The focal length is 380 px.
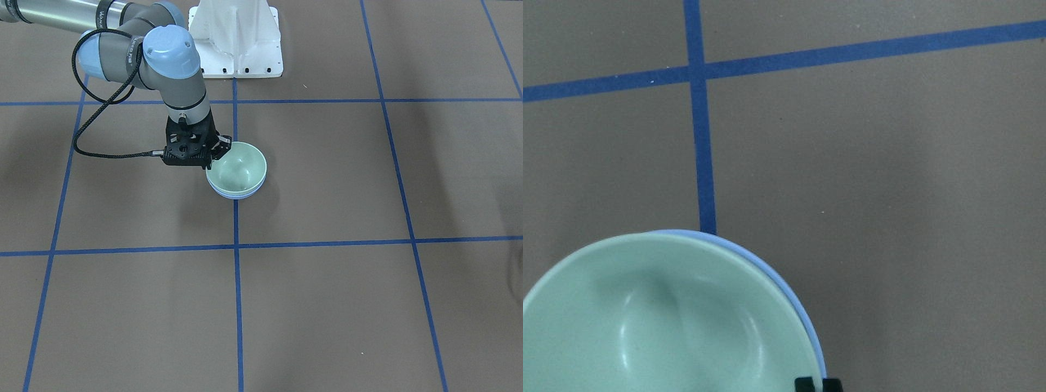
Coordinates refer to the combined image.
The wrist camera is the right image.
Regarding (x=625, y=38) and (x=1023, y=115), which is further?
(x=625, y=38)

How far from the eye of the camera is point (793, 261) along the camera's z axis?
219mm

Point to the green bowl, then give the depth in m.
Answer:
(671,328), 0.199 m

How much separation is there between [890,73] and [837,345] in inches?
6.25

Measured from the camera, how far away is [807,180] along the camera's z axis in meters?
0.220

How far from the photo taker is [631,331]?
0.197m

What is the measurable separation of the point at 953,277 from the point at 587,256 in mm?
189

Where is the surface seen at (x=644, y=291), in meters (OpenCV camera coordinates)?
(-0.072, 0.050, 0.193)

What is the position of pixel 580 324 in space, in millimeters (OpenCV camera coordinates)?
(-99, 63, 182)

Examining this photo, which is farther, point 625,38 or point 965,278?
point 625,38

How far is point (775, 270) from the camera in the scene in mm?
219

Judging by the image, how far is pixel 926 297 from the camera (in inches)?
8.28

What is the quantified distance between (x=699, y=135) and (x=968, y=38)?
165 mm

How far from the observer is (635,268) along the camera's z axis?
0.186 m

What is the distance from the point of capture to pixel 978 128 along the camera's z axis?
212 mm

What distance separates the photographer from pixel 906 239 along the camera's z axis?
213 millimetres

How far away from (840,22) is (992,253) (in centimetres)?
15.7
